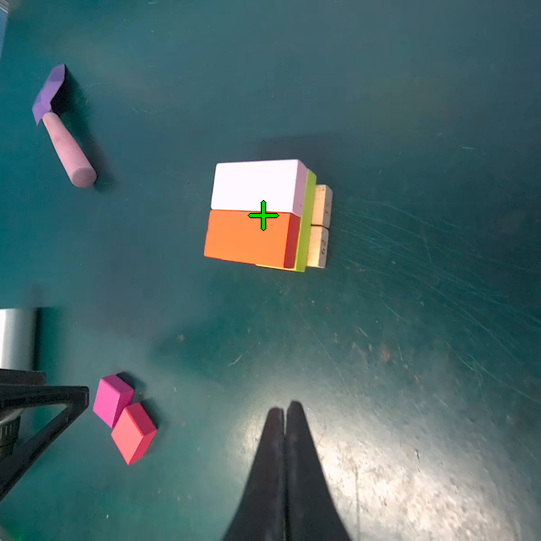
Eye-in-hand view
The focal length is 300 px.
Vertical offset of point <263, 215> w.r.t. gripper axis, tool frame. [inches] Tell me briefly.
A correction of 0.9 inches up.
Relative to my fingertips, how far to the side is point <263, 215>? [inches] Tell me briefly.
0.2 inches to the left, more or less.
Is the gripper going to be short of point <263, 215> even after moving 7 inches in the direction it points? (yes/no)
no
